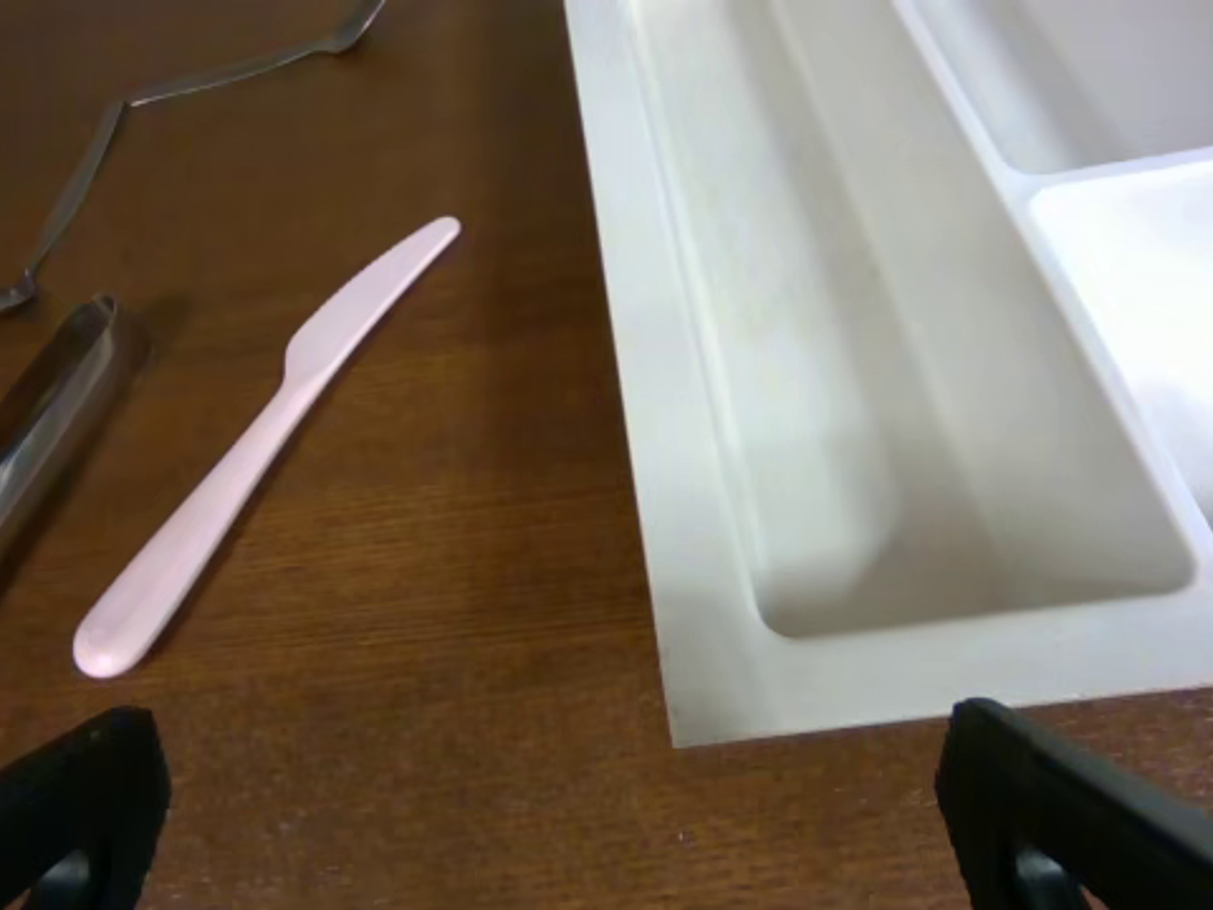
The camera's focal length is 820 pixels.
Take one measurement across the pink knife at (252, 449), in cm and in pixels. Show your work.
True size ≈ 16.4 cm
Opposite edges: (87, 673), (412, 235)
Size in pixels = sqrt((412 - 87)^2 + (673 - 235)^2) = 545 px
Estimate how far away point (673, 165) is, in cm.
27.7
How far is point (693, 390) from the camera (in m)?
0.17
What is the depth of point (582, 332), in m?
0.25
